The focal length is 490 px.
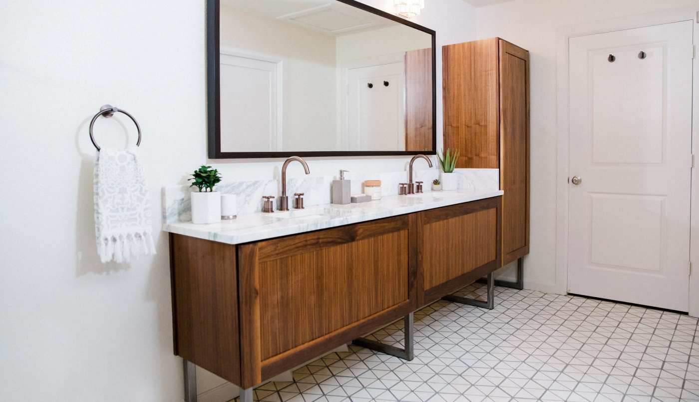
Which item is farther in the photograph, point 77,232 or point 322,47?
point 322,47

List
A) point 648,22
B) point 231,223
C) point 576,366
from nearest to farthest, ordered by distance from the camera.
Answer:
1. point 231,223
2. point 576,366
3. point 648,22

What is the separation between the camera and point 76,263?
1.66 m

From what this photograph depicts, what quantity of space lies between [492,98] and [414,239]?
151cm

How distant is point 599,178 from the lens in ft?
11.6

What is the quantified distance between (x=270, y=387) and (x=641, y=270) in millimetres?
2703

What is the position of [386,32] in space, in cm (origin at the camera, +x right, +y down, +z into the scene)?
(23, -103, 296)

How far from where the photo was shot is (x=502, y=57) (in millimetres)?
3391

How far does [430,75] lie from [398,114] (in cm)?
53

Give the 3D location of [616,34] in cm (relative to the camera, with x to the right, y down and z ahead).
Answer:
(187, -116, 341)

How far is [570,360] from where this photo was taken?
252 cm

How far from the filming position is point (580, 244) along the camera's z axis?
366cm

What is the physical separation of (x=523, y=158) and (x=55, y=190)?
10.3 ft

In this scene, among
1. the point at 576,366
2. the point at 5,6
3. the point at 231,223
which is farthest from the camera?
the point at 576,366

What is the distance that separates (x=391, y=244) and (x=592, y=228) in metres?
2.09

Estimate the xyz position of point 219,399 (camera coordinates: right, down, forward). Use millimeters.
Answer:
(-566, 869, 2129)

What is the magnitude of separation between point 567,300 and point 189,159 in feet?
9.61

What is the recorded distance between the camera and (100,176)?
63.4 inches

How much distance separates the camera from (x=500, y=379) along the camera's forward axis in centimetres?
234

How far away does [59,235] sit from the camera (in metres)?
1.62

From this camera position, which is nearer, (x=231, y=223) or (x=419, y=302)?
(x=231, y=223)

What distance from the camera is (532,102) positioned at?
3803 millimetres

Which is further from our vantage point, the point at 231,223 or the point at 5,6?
the point at 231,223
